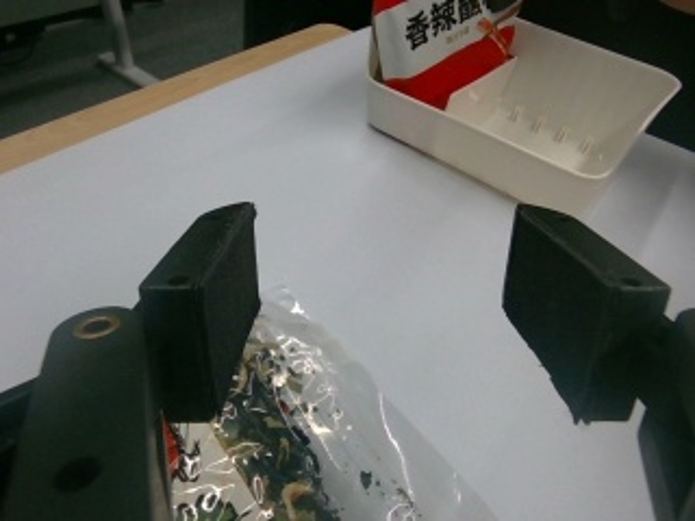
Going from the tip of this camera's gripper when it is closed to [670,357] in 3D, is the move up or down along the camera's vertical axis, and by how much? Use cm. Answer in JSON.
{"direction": "down", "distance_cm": 1.9}

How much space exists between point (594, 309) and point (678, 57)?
55.6cm

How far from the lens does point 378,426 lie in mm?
245

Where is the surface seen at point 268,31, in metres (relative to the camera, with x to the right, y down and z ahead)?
(-0.238, -0.690, 1.420)

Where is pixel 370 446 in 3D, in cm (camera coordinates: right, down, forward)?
(1.1, 9.0, 22.9)

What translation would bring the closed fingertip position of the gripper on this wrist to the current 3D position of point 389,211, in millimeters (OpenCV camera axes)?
(27, -34, 262)

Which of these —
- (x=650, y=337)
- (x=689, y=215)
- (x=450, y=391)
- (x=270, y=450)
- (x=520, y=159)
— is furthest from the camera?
(x=689, y=215)

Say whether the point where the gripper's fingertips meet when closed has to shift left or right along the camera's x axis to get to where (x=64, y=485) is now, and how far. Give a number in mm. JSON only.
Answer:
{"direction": "left", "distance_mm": 36}

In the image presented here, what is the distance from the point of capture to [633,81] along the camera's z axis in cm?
40.4

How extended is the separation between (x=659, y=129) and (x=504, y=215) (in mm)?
301

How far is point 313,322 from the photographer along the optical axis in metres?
0.288

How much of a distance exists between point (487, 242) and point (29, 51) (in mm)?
2071

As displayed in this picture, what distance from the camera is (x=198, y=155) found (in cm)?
39.4

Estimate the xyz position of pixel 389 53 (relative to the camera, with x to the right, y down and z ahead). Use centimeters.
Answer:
(3.5, -16.9, 38.2)

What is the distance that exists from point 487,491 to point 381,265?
155 millimetres

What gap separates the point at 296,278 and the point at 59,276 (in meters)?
0.146

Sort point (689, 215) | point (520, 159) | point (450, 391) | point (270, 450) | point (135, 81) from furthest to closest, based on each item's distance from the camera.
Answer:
point (135, 81)
point (689, 215)
point (520, 159)
point (450, 391)
point (270, 450)

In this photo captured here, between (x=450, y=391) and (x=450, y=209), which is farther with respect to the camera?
(x=450, y=209)

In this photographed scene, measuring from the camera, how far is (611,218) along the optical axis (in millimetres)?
396

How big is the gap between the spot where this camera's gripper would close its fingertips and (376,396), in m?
0.170

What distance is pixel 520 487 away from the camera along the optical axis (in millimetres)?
234

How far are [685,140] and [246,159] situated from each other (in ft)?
1.587

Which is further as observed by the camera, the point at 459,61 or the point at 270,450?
the point at 459,61

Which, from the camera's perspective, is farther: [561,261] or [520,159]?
[520,159]

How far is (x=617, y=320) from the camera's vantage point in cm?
7.5

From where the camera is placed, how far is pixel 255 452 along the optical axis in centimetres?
21.0

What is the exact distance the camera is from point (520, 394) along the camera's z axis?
27.1 cm
